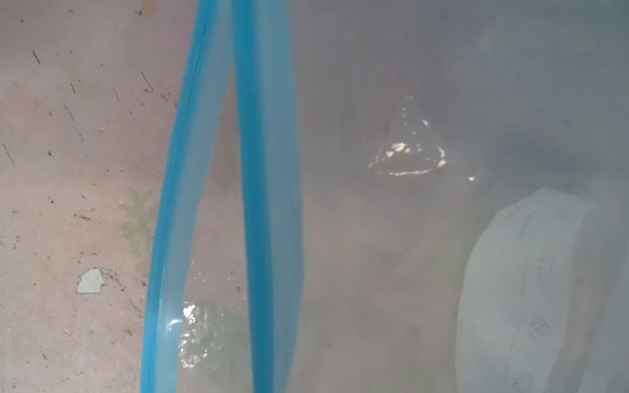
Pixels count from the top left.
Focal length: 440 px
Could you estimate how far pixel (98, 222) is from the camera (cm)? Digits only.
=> 17.5
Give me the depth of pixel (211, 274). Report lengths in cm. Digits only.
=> 18.6
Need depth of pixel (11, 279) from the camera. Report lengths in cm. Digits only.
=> 16.7
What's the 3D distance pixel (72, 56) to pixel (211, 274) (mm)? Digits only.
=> 99
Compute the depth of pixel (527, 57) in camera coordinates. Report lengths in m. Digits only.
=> 0.214
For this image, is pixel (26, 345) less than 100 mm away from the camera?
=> no
